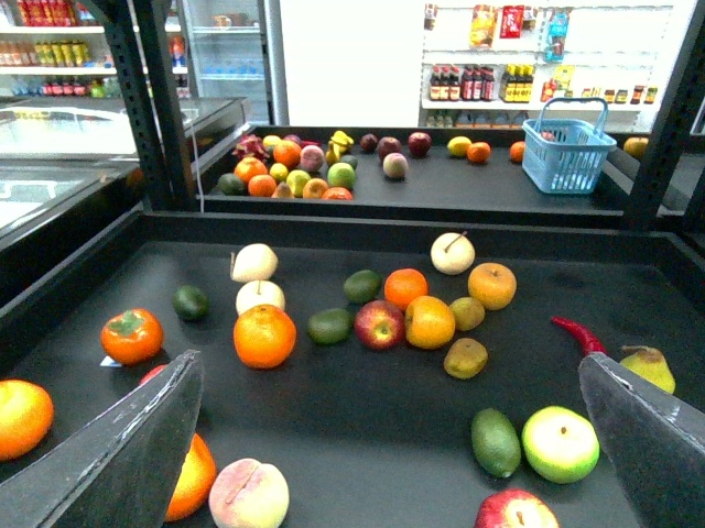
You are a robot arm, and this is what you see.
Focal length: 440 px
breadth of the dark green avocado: 2.2 inches
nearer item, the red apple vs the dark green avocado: The dark green avocado
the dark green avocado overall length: 3.3 inches
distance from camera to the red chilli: 28.7 inches
